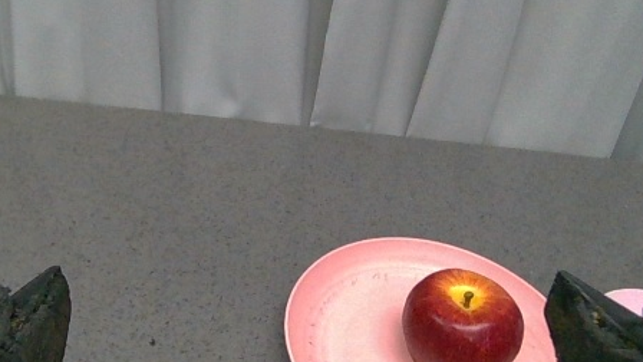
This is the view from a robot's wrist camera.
Input: From fingertips to the apple at x=462, y=326, what's the distance?
Output: Roughly 32.0cm
